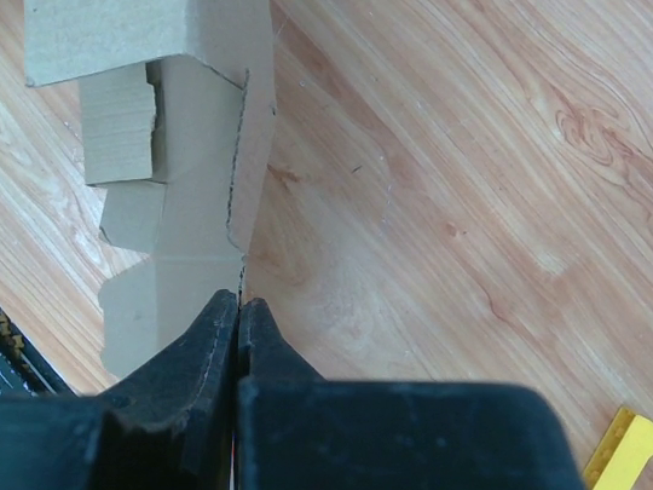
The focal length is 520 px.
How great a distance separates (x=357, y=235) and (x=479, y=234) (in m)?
0.077

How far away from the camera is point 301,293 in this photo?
13.37 inches

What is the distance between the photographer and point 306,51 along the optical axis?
0.330 metres

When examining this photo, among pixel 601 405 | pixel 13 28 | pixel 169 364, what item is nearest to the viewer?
pixel 169 364

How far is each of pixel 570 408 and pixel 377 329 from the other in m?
0.134

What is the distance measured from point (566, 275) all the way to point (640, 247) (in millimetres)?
48

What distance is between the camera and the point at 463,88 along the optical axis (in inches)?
13.34

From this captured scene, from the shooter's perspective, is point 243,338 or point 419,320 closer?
point 243,338

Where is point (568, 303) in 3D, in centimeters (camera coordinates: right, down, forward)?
(15.3, 3.7, 35.1)

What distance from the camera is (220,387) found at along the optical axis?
0.085 metres

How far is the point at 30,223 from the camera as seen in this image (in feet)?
1.065

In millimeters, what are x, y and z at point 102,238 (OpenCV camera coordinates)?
(-149, -4, 328)

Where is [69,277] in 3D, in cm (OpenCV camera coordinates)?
(-17.2, 2.2, 32.8)

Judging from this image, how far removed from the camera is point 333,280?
0.341 m

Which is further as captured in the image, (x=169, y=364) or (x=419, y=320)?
(x=419, y=320)

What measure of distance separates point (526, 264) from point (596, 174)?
0.071 m

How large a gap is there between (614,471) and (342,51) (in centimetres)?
31.1

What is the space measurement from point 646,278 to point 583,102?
0.389 feet

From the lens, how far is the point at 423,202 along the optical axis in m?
0.342

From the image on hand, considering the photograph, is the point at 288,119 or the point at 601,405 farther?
the point at 601,405

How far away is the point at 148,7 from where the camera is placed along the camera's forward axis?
0.112 metres

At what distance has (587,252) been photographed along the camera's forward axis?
0.350m

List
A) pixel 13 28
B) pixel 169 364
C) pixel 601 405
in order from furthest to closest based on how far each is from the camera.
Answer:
1. pixel 601 405
2. pixel 13 28
3. pixel 169 364
